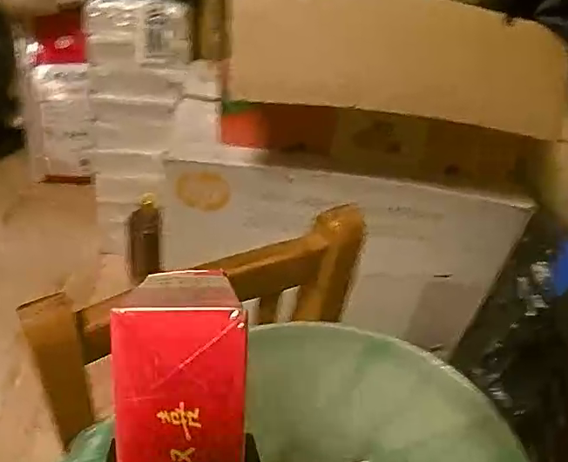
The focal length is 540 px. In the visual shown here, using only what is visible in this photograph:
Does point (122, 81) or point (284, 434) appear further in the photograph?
point (122, 81)

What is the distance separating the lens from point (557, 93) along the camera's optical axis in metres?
0.53

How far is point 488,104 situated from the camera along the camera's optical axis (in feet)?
1.71

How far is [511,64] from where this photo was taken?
0.52m

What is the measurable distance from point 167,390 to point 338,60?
18.35 inches

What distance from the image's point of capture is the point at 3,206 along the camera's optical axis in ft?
3.83

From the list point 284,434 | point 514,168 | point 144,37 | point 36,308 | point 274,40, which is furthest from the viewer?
point 144,37

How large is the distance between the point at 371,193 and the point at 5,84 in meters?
0.98

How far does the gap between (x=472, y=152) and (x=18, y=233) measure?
95.6 cm

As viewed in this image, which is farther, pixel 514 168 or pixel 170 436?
pixel 514 168

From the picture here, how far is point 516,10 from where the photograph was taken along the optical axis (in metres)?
0.53

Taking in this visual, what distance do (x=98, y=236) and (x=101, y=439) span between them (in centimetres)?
97.3

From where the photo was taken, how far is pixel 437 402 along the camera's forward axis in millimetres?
302

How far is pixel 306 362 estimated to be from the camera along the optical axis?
1.042 feet

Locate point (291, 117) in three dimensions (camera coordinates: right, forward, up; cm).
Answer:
(1.2, 62.9, 13.5)

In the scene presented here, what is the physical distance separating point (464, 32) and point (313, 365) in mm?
385

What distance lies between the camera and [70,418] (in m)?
0.31

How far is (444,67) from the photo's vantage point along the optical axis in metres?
0.51

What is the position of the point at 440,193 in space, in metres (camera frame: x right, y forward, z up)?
(0.196, 0.650, 0.052)

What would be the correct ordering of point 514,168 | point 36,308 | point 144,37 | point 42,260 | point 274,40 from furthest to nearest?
1. point 42,260
2. point 144,37
3. point 514,168
4. point 274,40
5. point 36,308

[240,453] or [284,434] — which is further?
[284,434]

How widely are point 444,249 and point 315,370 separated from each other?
0.44 metres

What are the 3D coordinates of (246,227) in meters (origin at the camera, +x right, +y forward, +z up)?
(-0.048, 0.677, 0.005)
